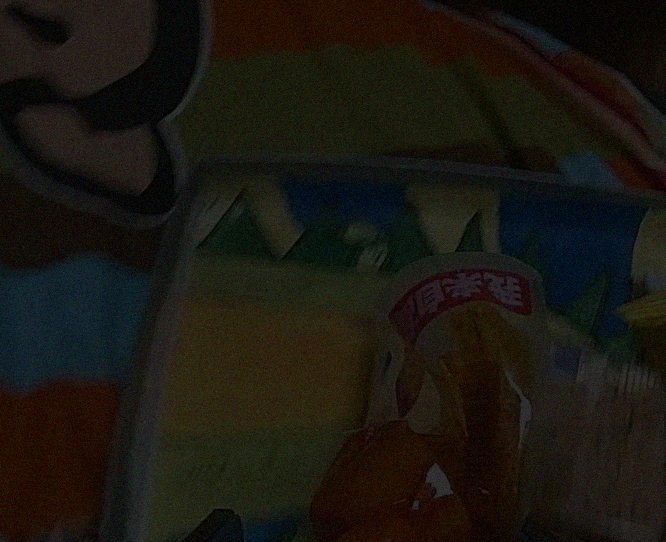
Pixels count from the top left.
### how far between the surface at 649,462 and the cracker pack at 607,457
2.2 cm.

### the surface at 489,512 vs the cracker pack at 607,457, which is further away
The cracker pack at 607,457.

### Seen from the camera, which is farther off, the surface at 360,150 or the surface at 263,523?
The surface at 360,150.

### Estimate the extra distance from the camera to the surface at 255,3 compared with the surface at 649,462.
17.8 cm.

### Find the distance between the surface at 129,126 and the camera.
38.8 cm.

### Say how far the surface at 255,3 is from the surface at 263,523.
34.1 cm.

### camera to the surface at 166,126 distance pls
40.0 cm.

